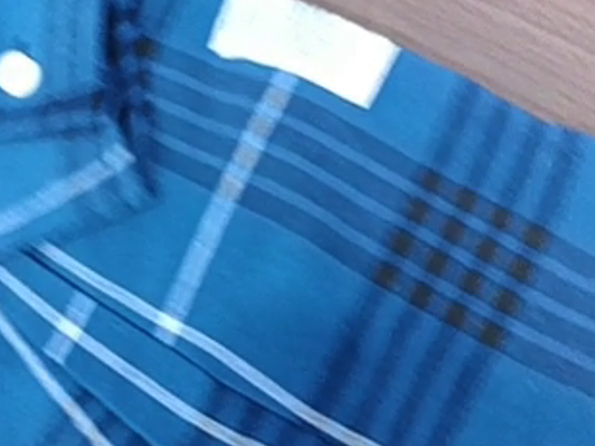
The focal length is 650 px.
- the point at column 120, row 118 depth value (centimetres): 17.8
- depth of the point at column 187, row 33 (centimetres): 18.4
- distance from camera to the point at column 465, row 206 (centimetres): 16.4
